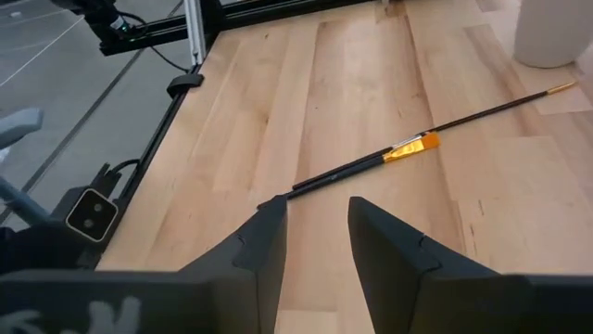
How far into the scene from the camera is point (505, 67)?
1.076 feet

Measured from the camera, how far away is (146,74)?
7.640ft

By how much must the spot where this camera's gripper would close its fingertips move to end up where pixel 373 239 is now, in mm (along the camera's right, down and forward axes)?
(11, 0, -29)

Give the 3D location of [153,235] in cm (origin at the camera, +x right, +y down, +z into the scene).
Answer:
(-14.3, 6.7, 30.5)

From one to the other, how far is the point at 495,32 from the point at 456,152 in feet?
0.679

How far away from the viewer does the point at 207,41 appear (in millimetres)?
547

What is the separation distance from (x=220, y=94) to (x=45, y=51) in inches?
159.95

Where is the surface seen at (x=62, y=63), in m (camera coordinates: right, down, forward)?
(-2.293, -1.050, 2.945)

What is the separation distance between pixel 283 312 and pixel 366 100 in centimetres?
24.3

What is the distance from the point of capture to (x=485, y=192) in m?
0.245

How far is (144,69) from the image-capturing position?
2.406 meters

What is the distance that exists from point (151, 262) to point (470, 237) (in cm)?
27.8

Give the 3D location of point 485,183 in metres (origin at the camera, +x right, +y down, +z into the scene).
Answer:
(0.162, 0.012, 0.250)

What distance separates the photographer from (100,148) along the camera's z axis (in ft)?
6.020

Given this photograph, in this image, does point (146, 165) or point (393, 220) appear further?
point (146, 165)

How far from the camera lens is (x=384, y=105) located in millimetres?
338

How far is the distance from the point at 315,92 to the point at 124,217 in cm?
26.9

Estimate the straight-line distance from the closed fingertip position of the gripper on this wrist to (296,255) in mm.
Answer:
153

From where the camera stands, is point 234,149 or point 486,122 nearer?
point 486,122

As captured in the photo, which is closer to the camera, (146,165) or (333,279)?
(333,279)

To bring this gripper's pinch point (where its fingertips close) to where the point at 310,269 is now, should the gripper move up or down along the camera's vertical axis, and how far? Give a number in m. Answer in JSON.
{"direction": "down", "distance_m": 0.062}

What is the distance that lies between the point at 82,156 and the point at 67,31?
2.600 meters

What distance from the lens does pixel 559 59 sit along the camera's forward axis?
30.2cm

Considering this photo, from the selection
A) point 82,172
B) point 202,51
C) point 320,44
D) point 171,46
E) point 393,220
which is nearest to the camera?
point 393,220

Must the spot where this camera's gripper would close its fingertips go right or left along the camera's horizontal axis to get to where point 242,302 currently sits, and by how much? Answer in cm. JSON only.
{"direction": "left", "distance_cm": 1.9}

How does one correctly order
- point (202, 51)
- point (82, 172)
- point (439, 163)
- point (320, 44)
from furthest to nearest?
point (82, 172) > point (202, 51) > point (320, 44) > point (439, 163)

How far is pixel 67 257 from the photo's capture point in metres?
0.304
